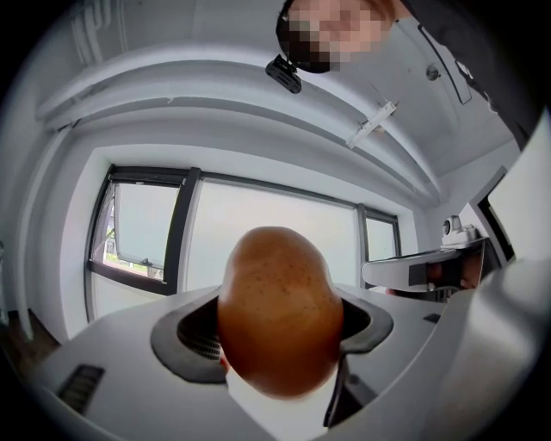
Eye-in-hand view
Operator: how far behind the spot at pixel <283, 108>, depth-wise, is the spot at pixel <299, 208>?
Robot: 54.6 cm.
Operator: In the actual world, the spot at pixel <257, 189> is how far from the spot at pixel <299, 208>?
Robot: 39.5 cm.
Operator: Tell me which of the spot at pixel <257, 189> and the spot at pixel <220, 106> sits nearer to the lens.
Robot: The spot at pixel <220, 106>.
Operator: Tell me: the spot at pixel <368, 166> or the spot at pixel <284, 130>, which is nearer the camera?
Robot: The spot at pixel <284, 130>.
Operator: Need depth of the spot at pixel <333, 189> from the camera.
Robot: 105.2 cm.
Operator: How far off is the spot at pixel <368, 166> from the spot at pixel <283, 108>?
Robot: 94.9 cm.
